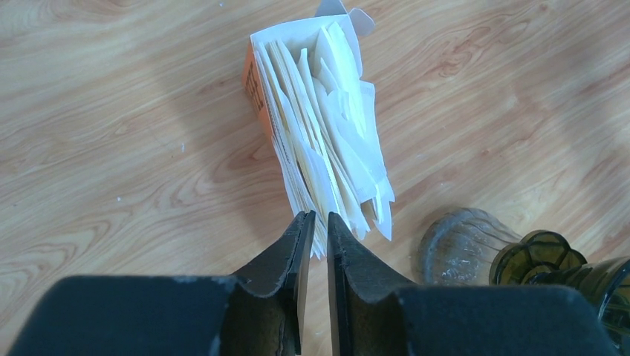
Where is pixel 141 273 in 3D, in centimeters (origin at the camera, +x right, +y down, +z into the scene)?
(-14.8, 7.6, 26.3)

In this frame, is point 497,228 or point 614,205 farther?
point 614,205

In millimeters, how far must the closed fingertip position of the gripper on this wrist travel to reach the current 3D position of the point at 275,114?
57

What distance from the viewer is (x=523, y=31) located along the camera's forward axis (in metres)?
0.355

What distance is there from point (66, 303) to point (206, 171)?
0.252 metres

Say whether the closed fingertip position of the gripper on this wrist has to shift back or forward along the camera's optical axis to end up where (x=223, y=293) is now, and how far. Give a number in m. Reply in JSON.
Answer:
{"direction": "back", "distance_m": 0.116}

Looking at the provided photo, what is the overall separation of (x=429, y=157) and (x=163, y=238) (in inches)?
10.30

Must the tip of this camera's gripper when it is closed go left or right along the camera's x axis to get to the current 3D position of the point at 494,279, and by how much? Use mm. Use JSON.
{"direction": "right", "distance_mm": 130}

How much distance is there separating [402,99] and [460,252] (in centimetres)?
15.4

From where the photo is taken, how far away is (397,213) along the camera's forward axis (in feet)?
1.058

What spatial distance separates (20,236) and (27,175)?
0.047m

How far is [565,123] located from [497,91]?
0.105m

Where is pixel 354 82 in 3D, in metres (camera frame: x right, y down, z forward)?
(0.019, -0.055, 0.179)

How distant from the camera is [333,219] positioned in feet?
0.437

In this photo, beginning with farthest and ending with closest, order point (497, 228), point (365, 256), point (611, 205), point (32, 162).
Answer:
point (611, 205) → point (497, 228) → point (32, 162) → point (365, 256)

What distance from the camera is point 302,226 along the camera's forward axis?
12.1 centimetres

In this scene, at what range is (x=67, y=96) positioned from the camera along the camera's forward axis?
0.244 metres

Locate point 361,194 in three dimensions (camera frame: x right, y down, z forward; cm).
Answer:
(2.3, 0.8, 17.9)

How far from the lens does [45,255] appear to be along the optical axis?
9.63 inches

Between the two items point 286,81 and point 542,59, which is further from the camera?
point 542,59

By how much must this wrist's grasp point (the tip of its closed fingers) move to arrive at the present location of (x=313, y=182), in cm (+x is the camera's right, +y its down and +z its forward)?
(-0.2, -1.7, 2.0)

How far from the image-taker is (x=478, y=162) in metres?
0.346

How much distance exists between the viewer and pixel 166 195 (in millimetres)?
265

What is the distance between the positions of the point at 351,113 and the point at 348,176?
0.035 metres

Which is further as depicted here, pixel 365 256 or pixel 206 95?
pixel 206 95

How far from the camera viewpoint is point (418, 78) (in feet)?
1.060

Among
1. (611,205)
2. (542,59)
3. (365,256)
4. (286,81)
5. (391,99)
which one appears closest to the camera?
(365,256)
